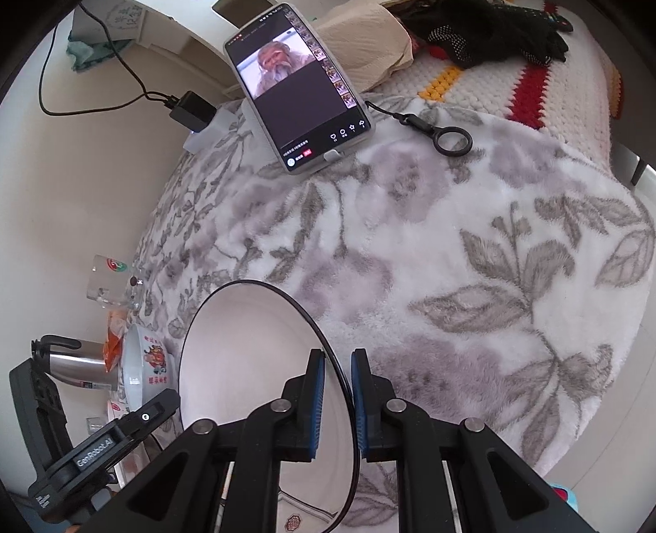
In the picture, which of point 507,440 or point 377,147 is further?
point 377,147

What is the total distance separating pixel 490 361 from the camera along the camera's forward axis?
95mm

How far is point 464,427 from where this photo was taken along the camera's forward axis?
0.059 metres

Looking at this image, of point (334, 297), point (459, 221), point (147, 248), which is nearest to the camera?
point (459, 221)

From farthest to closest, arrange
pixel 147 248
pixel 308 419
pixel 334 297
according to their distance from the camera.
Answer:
pixel 147 248 > pixel 334 297 > pixel 308 419

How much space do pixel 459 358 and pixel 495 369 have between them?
0.063ft

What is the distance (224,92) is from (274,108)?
45.0cm

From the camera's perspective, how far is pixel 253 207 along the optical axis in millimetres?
223

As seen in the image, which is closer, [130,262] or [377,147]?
[377,147]

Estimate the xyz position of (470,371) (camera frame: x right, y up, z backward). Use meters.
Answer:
(0.067, -0.048, -0.099)

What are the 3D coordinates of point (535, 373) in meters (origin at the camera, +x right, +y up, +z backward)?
(0.095, -0.046, -0.080)

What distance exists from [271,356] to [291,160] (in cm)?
14.3

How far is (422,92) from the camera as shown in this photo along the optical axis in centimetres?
16.5

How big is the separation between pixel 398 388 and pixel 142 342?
24.5 cm

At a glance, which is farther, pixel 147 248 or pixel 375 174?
pixel 147 248

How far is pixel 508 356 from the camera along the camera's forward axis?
91 millimetres

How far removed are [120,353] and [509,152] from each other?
2.349ft

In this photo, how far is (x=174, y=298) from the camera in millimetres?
274

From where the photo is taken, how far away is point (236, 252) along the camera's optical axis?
219 millimetres

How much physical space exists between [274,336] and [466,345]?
11.2 cm

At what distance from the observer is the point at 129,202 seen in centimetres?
46.3

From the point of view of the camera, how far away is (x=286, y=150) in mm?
182

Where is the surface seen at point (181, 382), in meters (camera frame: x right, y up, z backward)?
(-0.130, -0.098, -0.180)
